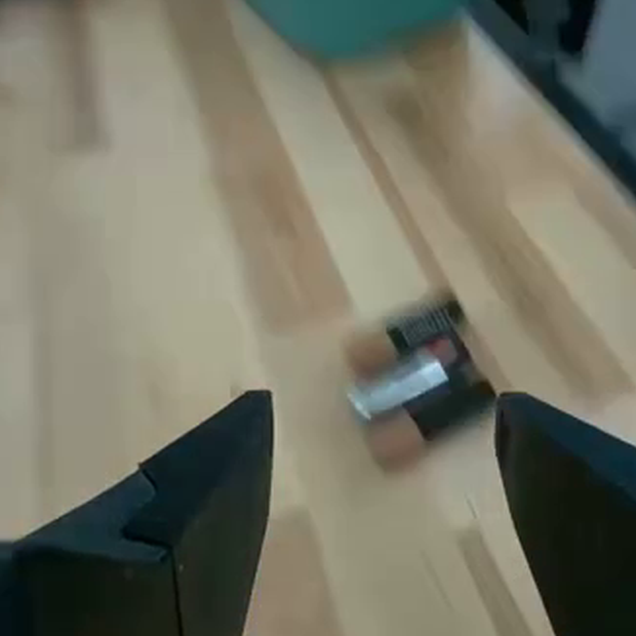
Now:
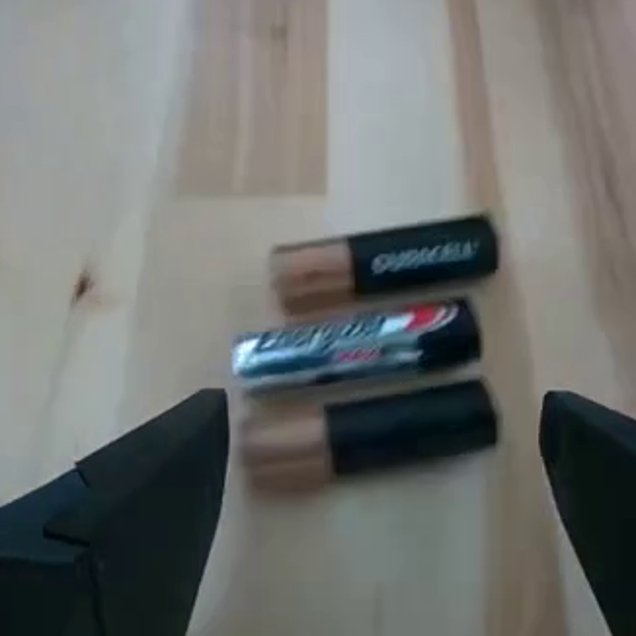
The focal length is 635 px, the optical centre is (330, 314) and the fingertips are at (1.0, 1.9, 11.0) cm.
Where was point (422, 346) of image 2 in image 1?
[447, 372]
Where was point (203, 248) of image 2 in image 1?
[299, 356]
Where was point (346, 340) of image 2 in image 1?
[407, 379]
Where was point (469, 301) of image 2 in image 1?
[460, 341]
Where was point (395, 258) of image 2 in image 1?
[414, 332]
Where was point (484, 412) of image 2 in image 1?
[491, 395]
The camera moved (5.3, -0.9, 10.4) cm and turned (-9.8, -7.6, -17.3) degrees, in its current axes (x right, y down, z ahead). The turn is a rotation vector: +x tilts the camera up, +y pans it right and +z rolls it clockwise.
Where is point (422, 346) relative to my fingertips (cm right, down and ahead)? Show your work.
Same point in image 1: (447, 372)
Lens distortion: small
Without the rotation = (447, 372) rotated by (9.8, 7.6, 17.3) degrees = (528, 311)
Shift in x = 528 - 422 = 106 px
Pixels from centre = 528 - 330 = 198 px
Depth = (focal length * move right - pixels from centre * move ahead) / shift = (635 * 5.3 - 198 * 10.4) / 106 = (3365.5 - 2059.2) / 106 = 1306.3 / 106 = 12.3 cm
Right of the camera = (x - centre x) * depth / focal length = (422 - 330) * 12.3 / 635 = 1.8 cm
Down from the camera = (y - centre y) * depth / focal length = (346 - 314) * 12.3 / 635 = 0.6 cm
From the fingertips = (right, down, depth) - fingertips = (1.8, 0.6, 12.3) - (1.0, 1.9, 11.0) = (0.8, -1.3, 1.3) cm
Would closing now pinch that exact spot? no
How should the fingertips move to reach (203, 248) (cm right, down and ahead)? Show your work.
Same point in image 1: (299, 356)
Lens distortion: small
Without the rotation = (299, 356) rotated by (9.8, 7.6, 17.3) degrees = (388, 250)
Shift in x = 388 - 203 = 185 px
Pixels from centre = 388 - 330 = 58 px
Depth = (focal length * move right - pixels from centre * move ahead) / shift = (635 * 5.3 - 58 * 10.4) / 185 = (3365.5 - 603.2) / 185 = 2762.3 / 185 = 14.9 cm
Right of the camera = (x - centre x) * depth / focal length = (203 - 330) * 14.9 / 635 = -3.0 cm
Down from the camera = (y - centre y) * depth / focal length = (248 - 314) * 14.9 / 635 = -1.5 cm
From the fingertips = (right, down, depth) - fingertips = (-3.0, -1.5, 14.9) - (1.0, 1.9, 11.0) = (-4.0, -3.4, 3.9) cm
Would closing now pinch that exact spot? no
